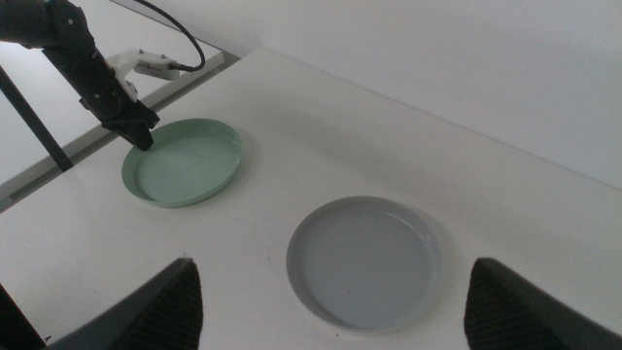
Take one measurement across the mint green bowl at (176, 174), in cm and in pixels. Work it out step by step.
Physical size ≈ 18.2 cm
Edge pixels: (122, 178), (241, 148)
Apparent size = √((241 - 122)² + (178 - 148)²) = 123 px
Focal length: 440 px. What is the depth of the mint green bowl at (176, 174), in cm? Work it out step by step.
Depth = focal length × physical size / apparent size = 440 × 18.2 / 123 = 65.1 cm
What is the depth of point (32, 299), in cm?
54.4
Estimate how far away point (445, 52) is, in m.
0.624
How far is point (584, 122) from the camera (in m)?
0.549
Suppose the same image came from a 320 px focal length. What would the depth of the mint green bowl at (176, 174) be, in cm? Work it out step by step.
Depth = focal length × physical size / apparent size = 320 × 18.2 / 123 = 47.3 cm
